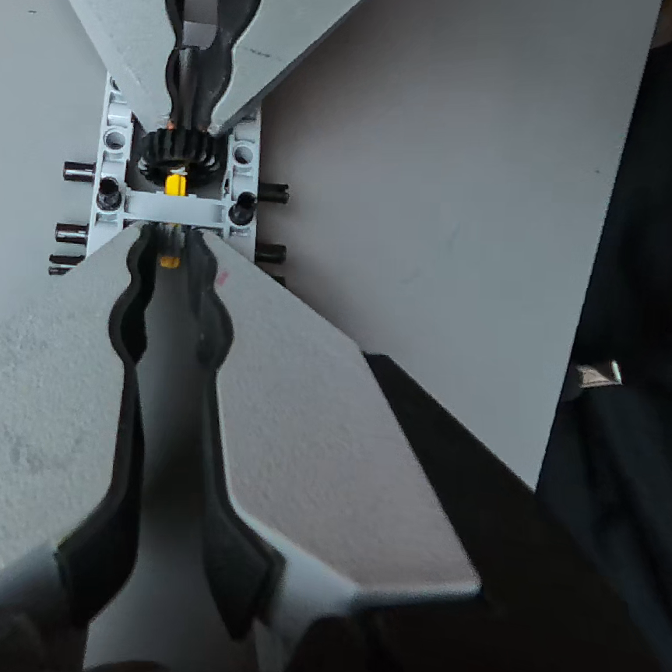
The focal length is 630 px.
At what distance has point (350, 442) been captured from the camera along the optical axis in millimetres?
84

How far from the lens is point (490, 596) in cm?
7.1

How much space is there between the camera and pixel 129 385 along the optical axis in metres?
0.087

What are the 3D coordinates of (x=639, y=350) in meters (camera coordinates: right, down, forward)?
(0.088, 0.003, 0.227)

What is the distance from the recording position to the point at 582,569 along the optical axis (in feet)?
0.251

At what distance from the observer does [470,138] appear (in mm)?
212

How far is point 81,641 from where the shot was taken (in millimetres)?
122

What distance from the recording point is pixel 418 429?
8.9 cm

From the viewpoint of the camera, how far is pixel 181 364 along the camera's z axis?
0.492 ft

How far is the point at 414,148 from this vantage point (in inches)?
7.90
